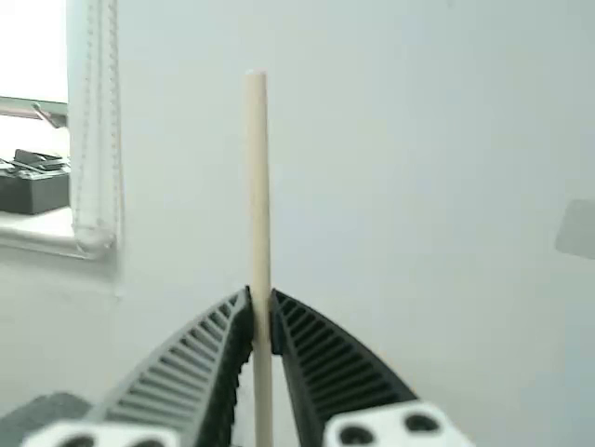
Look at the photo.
depth to the white wall at pixel (418, 140): 0.43 m
depth to the surface at (395, 99): 0.42 m
depth to the surface at (282, 225): 0.47 m
depth to the surface at (296, 91): 0.43 m
depth to the surface at (538, 164): 0.41 m
depth to the surface at (456, 293): 0.47 m
the surface at (51, 367) camera depth: 0.59 m
depth to the surface at (556, 158): 0.41 m
